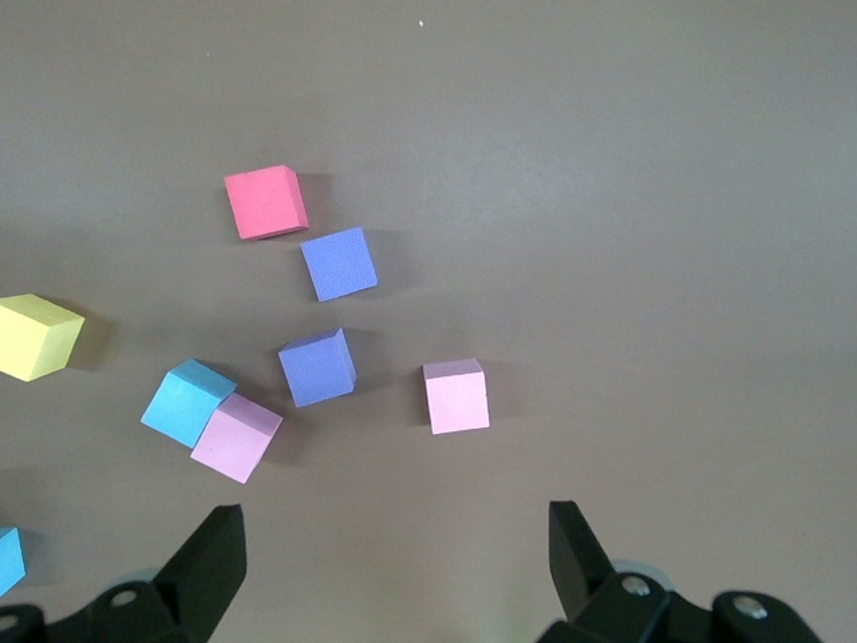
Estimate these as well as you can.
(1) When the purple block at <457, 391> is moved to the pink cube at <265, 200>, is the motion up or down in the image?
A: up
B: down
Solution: A
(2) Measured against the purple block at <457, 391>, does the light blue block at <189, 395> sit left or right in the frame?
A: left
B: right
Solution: A
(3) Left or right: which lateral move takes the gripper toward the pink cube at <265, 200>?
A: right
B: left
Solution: B
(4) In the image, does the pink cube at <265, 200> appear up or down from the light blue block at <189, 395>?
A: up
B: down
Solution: A
